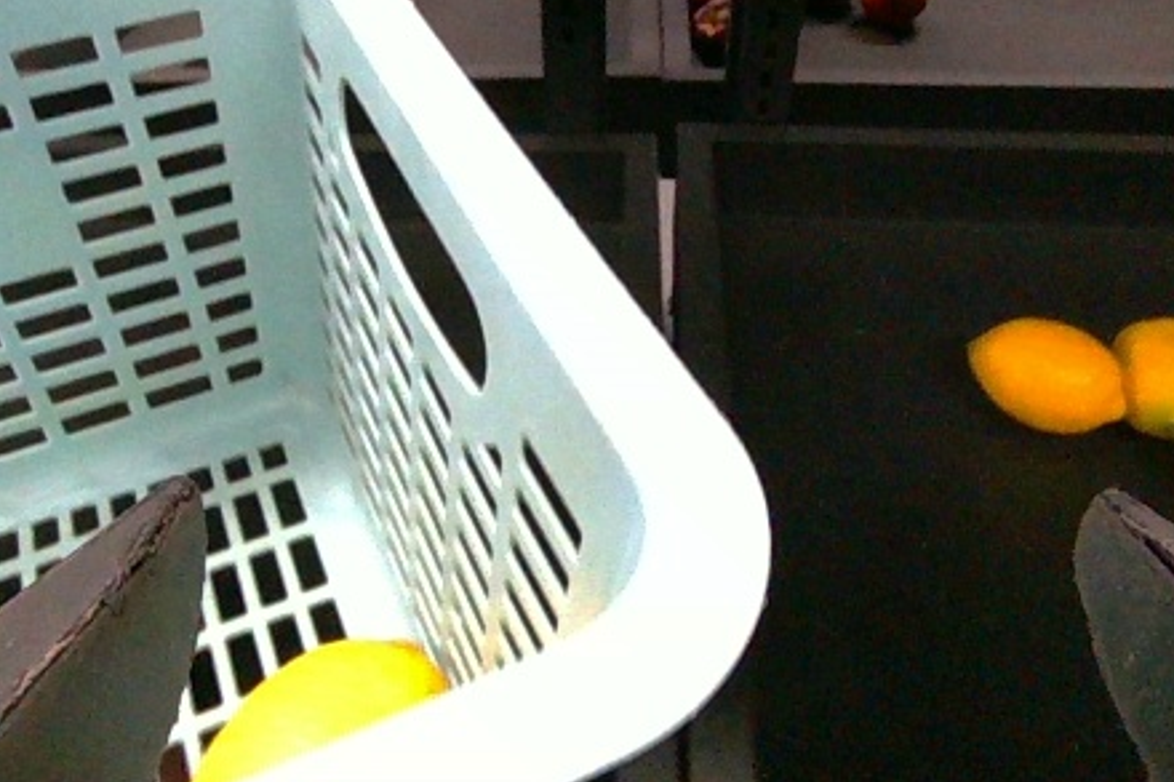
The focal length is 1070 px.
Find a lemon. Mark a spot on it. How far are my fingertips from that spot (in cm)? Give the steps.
Where the fingertips would meet: at (636, 524), depth ≈ 10.0 cm
Lemon: at (1052, 377), depth ≈ 66.6 cm
Forward = object depth - fingertip depth = 66.6 - 10.0 = 56.6 cm
Right of the fingertips ≈ 30.6 cm
Down from the fingertips ≈ 3.6 cm
Straight-line distance = √(forward² + right² + down²) = √(56.6² + 30.6² + 3.6²) = 64.4 cm
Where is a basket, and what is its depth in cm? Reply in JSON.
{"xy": [52, 252], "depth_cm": 33.1}
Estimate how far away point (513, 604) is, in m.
0.242
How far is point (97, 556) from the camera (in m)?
0.085
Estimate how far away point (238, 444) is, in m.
0.390
